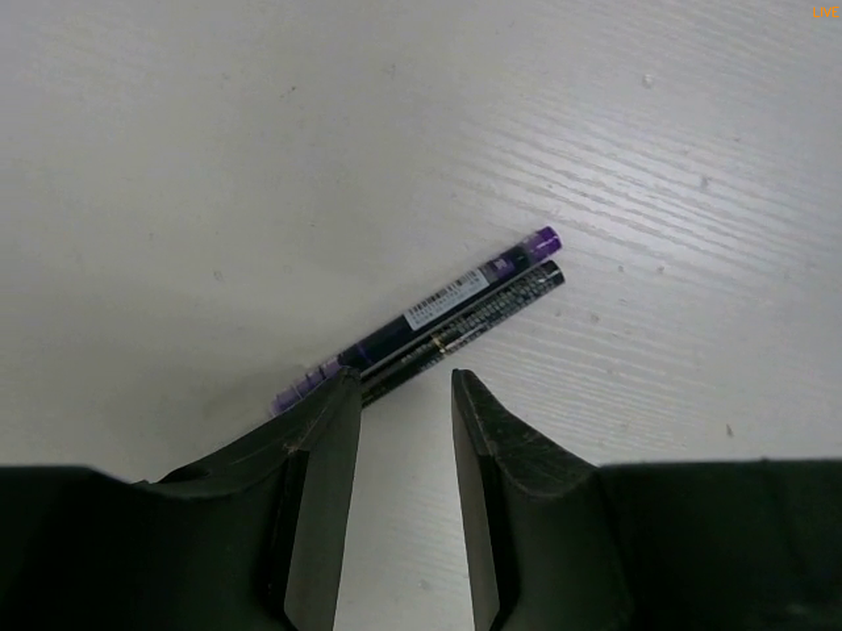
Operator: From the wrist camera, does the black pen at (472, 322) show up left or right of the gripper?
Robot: Right for the black pen at (472, 322).
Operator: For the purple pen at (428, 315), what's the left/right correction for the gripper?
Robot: About 0.7 cm right, I think.
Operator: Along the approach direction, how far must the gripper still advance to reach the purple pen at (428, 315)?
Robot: Approximately 3.3 cm.
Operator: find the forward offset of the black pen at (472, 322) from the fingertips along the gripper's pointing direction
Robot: I'd say 3.0 cm.
